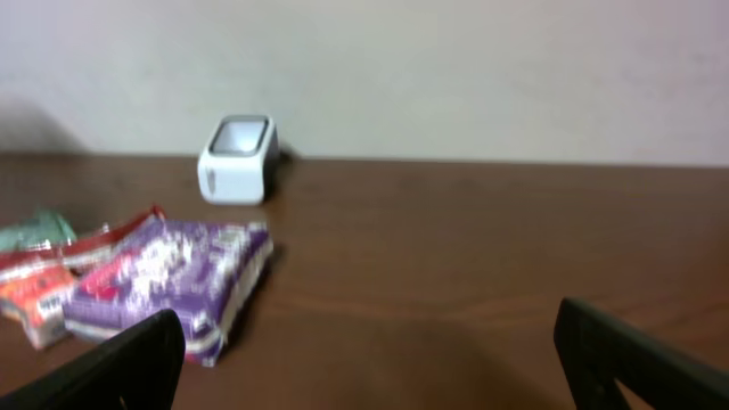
From the fingertips, the distance to the teal packet located at 43,231 comes to 43.2 centimetres.
Right now, the purple packet located at 183,268 is 23.9 centimetres from the gripper tips.
